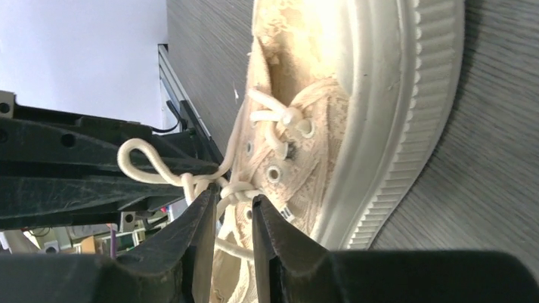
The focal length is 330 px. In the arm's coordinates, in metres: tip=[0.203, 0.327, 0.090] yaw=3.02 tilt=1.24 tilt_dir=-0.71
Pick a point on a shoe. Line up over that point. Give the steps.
Shoe: at (357, 34)
Where the gripper would land: (282, 190)
Error right in the image ~ 0.035 m
Error up in the image ~ 0.070 m
Image right, in the arm's axes = (cos(yaw), sin(yaw)) = (cos(3.02), sin(3.02)) = (-0.993, 0.121)
Image up, in the arm's axes = (-sin(yaw), cos(yaw)) = (-0.121, -0.993)
Move = error right * image right + error up * image up = 0.035 * (-0.993, 0.121) + 0.070 * (-0.121, -0.993) = (-0.043, -0.065) m
New position = tip + move = (0.203, 0.327) + (-0.043, -0.065) = (0.160, 0.262) m
Length of the move = sqrt((-0.043)**2 + (-0.065)**2) = 0.078 m
Lined up to begin with (within 0.02 m)? 0.078 >= 0.02, so no
